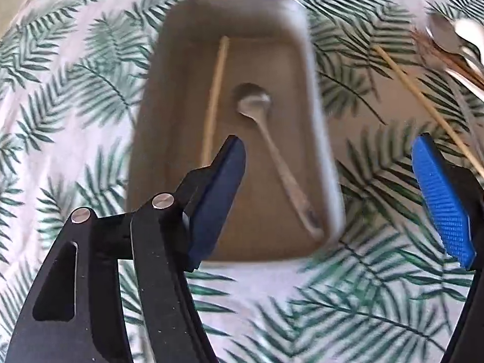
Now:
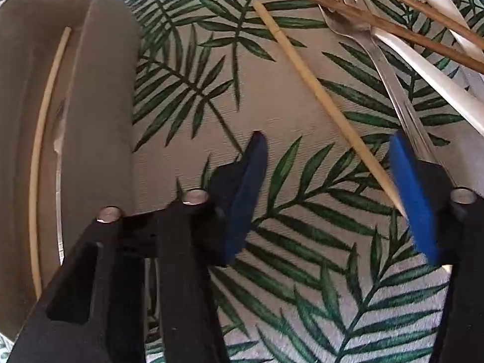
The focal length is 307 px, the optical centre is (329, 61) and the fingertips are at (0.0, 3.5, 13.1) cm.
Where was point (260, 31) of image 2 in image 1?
[381, 63]
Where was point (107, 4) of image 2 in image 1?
[306, 29]
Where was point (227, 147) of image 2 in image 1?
[378, 123]
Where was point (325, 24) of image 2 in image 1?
[419, 63]
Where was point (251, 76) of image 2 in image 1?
[382, 86]
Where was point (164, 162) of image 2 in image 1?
[339, 128]
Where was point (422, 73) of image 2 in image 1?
[474, 90]
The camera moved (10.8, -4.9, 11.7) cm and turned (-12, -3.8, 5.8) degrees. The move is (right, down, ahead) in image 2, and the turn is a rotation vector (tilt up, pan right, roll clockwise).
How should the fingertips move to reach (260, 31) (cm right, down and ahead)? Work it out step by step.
Match in image 1: (381, 63)
Lens distortion: small
Without the rotation = (381, 63) rotated by (12, 3.8, -5.8) degrees = (400, -9)
Shift in x = 400 - 260 = 140 px
Pixels from centre = 400 - 329 = 71 px
Depth = (focal length * move right - pixels from centre * move ahead) / shift = (307 * 10.8 - 71 * 11.7) / 140 = (3315.6 - 830.7) / 140 = 2484.9 / 140 = 17.7 cm
Right of the camera = (x - centre x) * depth / focal length = (260 - 329) * 17.7 / 307 = -4.0 cm
Down from the camera = (y - centre y) * depth / focal length = (31 - 61) * 17.7 / 307 = -1.7 cm
Offset = (right, down, depth) - fingertips = (-4.0, -1.7, 17.7) - (0.0, 3.5, 13.1) = (-4.0, -5.2, 4.6) cm
Would closing now pinch that exact spot? no
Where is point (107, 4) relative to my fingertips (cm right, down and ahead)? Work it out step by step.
Match in image 1: (306, 29)
Lens distortion: too large to triangulate
Depth by eye ≈ 12.6 cm
Right of the camera ≈ -11.5 cm
Down from the camera ≈ -3.0 cm
Offset = (right, down, depth) - fingertips = (-11.5, -3.0, 12.6) - (0.0, 3.5, 13.1) = (-11.5, -6.5, -0.5) cm
Would closing now pinch that exact spot? no
